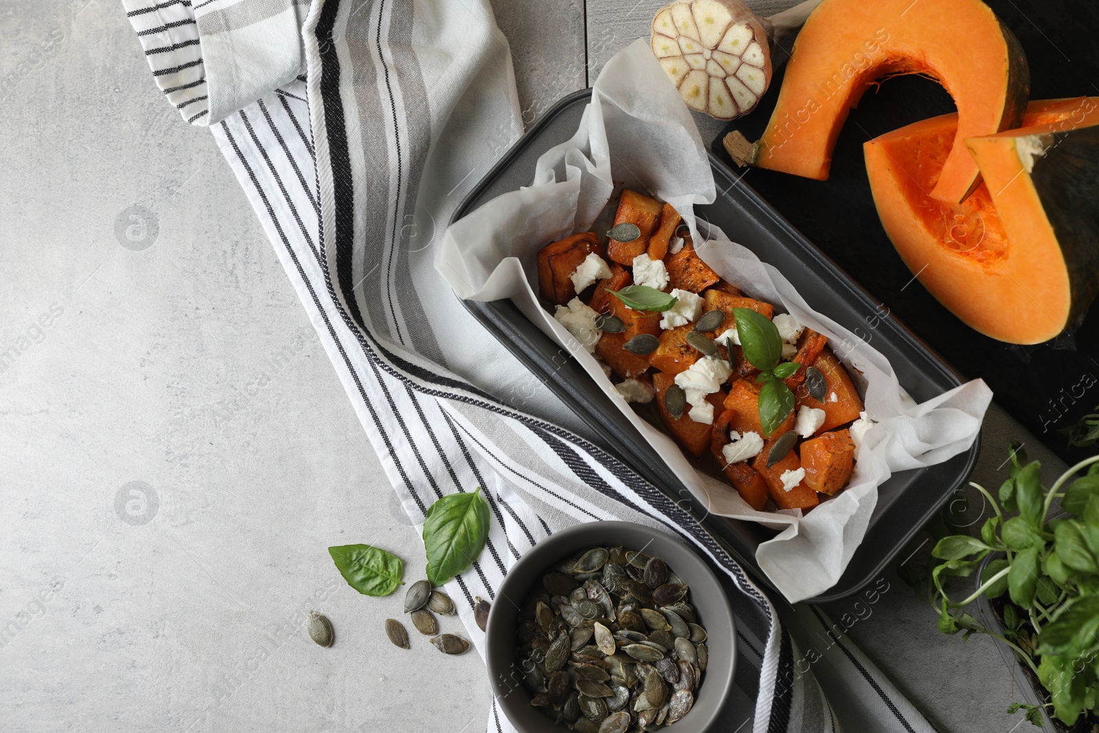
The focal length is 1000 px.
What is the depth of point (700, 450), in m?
0.522
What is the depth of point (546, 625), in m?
0.530
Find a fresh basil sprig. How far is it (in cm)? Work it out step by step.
Position in the image: (767, 365)
Edge pixels: (750, 308), (782, 423)
Size in pixels = √((782 − 750)² + (423 − 308)²) = 119 px
Real size ≈ 5.8 cm
Depth = focal length × real size / size in pixels = 1000 × 5.8 / 119 = 48.7 cm
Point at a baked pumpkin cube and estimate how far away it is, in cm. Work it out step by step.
Position in the image: (834, 392)
Edge pixels: (822, 351), (842, 424)
Size in pixels = √((842 − 822)² + (424 − 351)²) = 76 px
Real size ≈ 3.8 cm
Depth = focal length × real size / size in pixels = 1000 × 3.8 / 76 = 50.0 cm
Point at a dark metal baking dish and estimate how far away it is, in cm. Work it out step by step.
Position in the image: (810, 282)
Edge pixels: (489, 172), (942, 502)
Size in pixels = √((942 − 489)² + (502 − 172)²) = 560 px
Real size ≈ 28.3 cm
Depth = focal length × real size / size in pixels = 1000 × 28.3 / 560 = 50.5 cm
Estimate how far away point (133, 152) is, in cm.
63.8
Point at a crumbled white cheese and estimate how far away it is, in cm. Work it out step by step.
Position in the image: (703, 386)
Edge pixels: (694, 420), (711, 356)
Size in pixels = √((711 − 694)² + (420 − 356)²) = 66 px
Real size ≈ 3.3 cm
Depth = focal length × real size / size in pixels = 1000 × 3.3 / 66 = 50.0 cm
